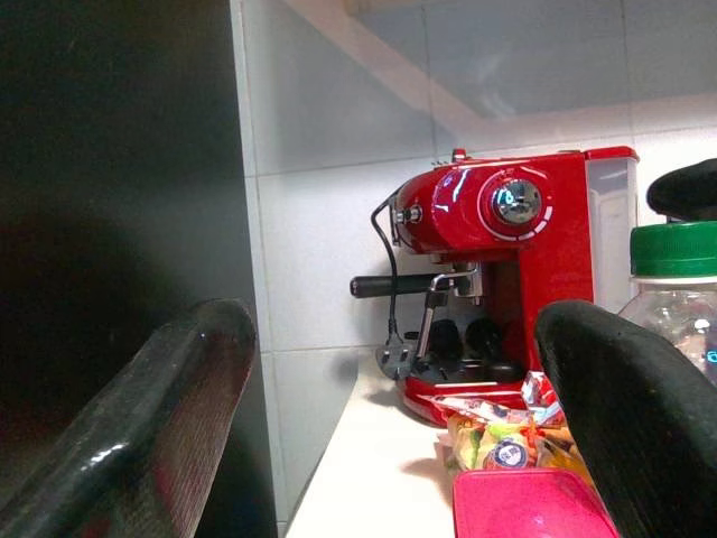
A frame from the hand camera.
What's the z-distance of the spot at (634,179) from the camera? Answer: Roughly 479 mm.
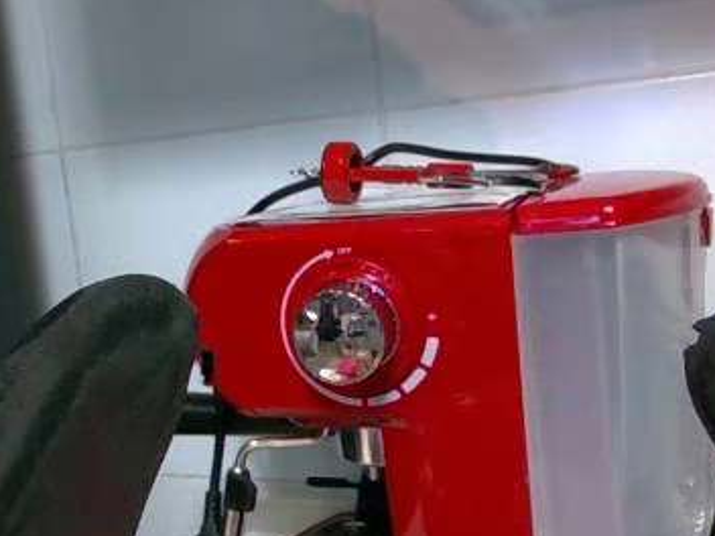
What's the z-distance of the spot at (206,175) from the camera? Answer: Roughly 630 mm.
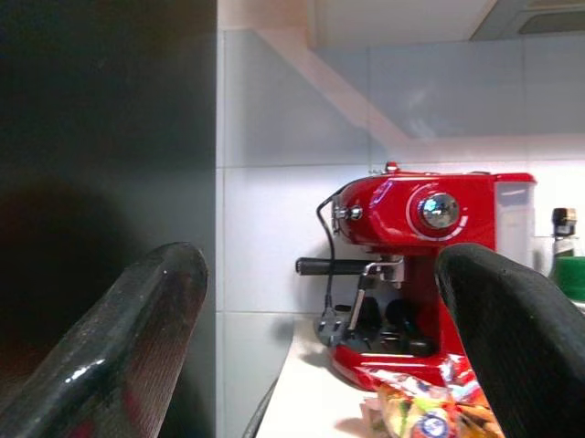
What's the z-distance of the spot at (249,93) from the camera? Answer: Roughly 732 mm.
